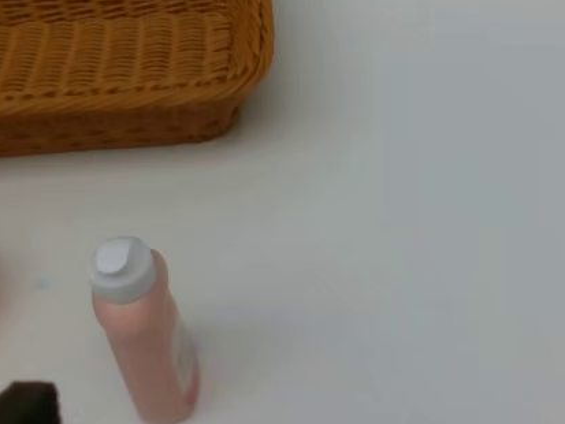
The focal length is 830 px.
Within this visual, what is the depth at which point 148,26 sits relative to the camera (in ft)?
2.131

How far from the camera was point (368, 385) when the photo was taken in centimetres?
42.8

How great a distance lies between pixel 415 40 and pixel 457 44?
0.103ft

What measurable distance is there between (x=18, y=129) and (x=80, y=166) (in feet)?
0.152

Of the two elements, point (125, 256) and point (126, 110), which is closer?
point (125, 256)

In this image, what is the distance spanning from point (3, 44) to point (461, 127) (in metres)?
0.349

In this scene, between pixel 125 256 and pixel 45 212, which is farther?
pixel 45 212

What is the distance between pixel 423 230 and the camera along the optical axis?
496mm

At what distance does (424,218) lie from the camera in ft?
1.649

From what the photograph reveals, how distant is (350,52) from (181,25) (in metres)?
0.136

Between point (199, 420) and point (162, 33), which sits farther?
point (162, 33)

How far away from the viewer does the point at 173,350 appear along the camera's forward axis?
382 mm

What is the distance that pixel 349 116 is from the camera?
1.866 ft

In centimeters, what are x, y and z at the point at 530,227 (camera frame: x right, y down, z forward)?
(14.7, 0.9, 49.2)

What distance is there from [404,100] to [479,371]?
21.9 centimetres

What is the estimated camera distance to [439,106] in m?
0.571

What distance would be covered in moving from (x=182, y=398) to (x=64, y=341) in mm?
89

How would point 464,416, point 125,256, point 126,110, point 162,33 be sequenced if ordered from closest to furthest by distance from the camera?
point 125,256 < point 464,416 < point 126,110 < point 162,33

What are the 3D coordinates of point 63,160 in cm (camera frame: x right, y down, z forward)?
(-14.4, -3.4, 55.5)

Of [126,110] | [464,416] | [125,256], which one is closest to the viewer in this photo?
[125,256]

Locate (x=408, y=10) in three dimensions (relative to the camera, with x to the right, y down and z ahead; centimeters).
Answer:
(9.8, -15.7, 64.8)

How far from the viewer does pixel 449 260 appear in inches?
18.88

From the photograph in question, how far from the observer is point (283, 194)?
0.523 meters
